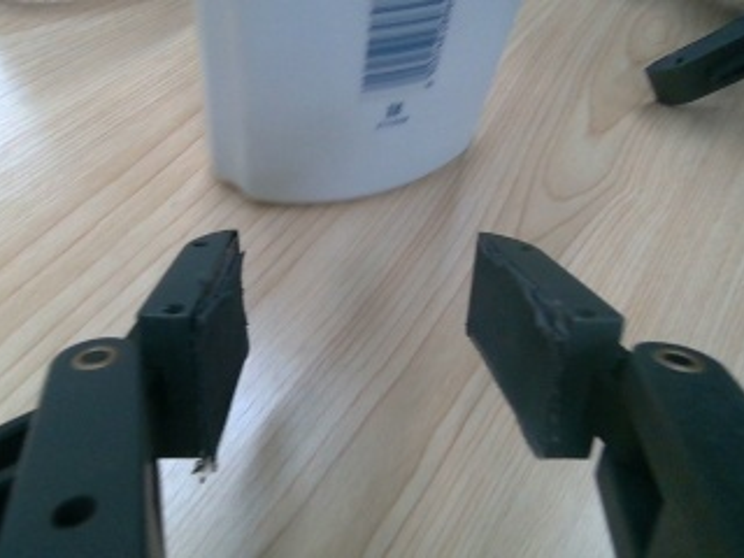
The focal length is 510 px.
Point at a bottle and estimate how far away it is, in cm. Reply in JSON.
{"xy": [347, 80], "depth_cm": 13.5}
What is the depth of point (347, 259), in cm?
17.3
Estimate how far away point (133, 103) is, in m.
0.20
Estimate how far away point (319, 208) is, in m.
0.18
